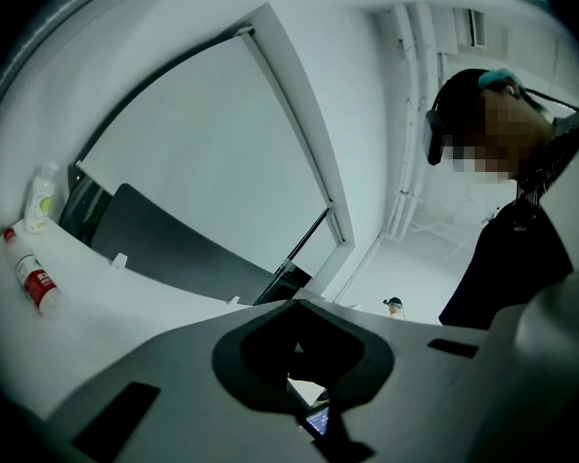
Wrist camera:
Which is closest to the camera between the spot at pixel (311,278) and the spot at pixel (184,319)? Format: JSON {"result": "spot at pixel (184,319)"}
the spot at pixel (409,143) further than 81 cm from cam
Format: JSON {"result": true}
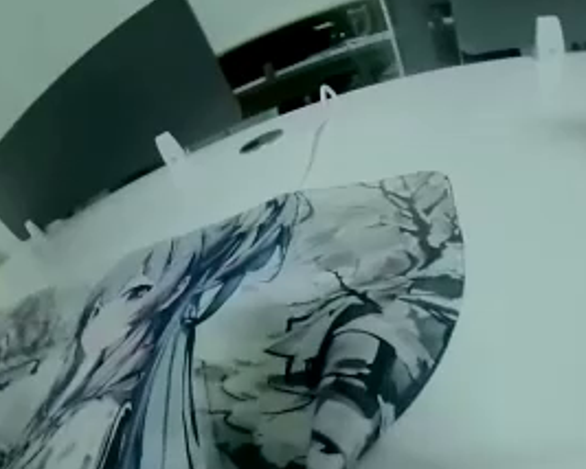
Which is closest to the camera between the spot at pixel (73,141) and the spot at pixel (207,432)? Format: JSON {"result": "spot at pixel (207,432)"}
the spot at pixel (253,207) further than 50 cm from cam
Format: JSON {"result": false}
